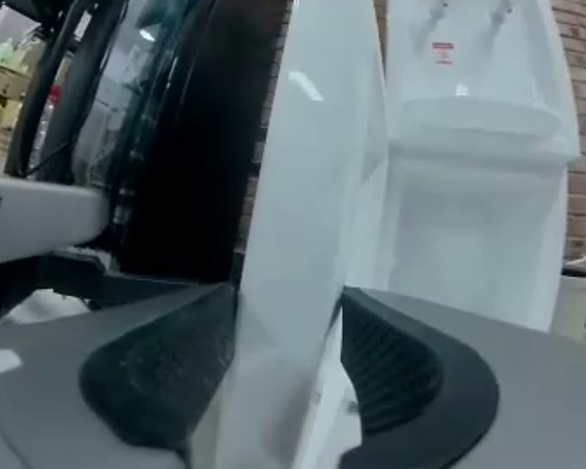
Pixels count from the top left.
As for the spot at (448,153) and the spot at (218,33), the farther away is the spot at (218,33).
Compared with the spot at (68,85), the spot at (235,260) is farther from the lens by 526 mm.
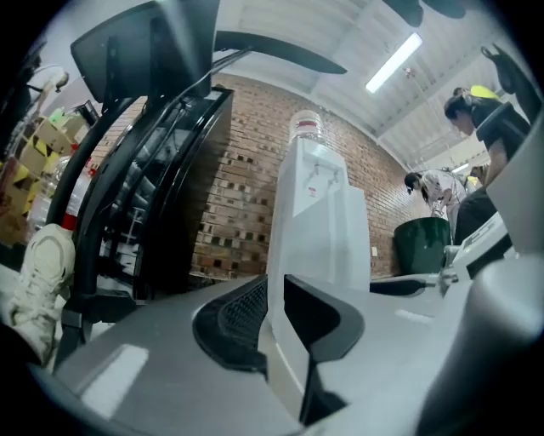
As for the spot at (229,122) and the spot at (354,134), the farther away is the spot at (354,134).
Compared with the spot at (303,207), the spot at (264,250) is farther from the lens by 292 mm.
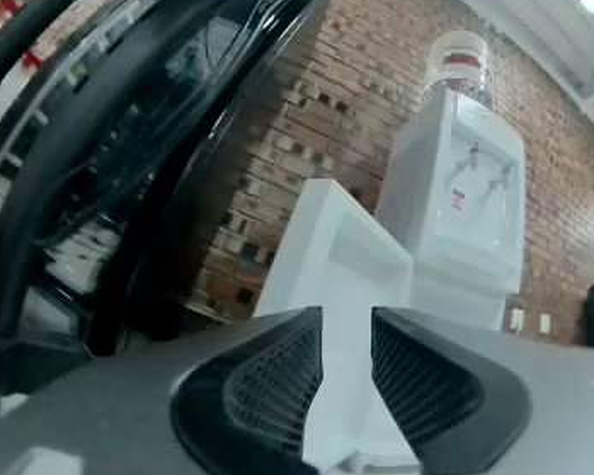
As for the spot at (240,154) and the spot at (426,251), the farther away is the spot at (240,154).
Compared with the spot at (501,171), the spot at (555,9) is farther from the lens by 448 mm.
